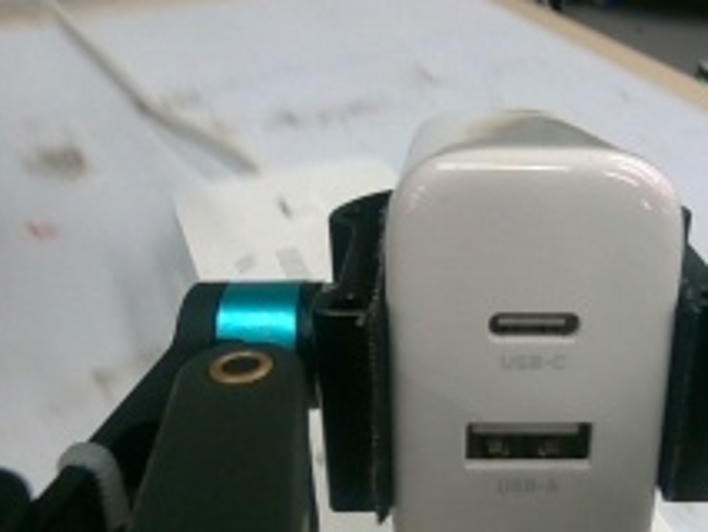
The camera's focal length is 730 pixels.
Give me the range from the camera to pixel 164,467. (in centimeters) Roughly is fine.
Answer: Pixel 164,467 is at a depth of 6 cm.
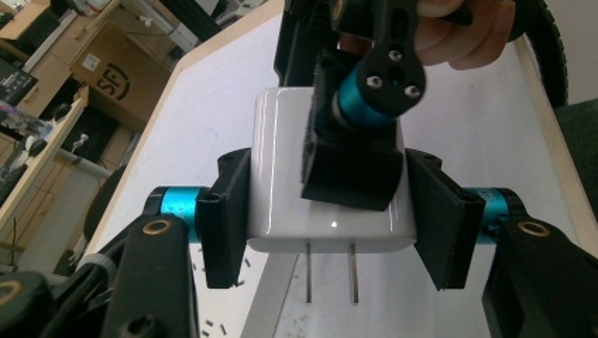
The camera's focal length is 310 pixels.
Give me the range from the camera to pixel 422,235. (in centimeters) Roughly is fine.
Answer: Pixel 422,235 is at a depth of 9 cm.
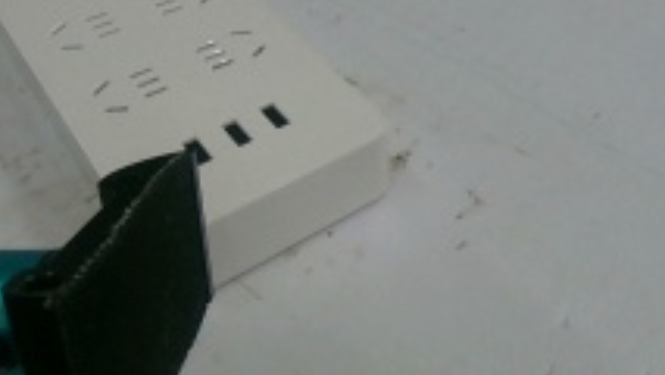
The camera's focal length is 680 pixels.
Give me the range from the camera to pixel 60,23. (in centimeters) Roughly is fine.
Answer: Pixel 60,23 is at a depth of 27 cm.
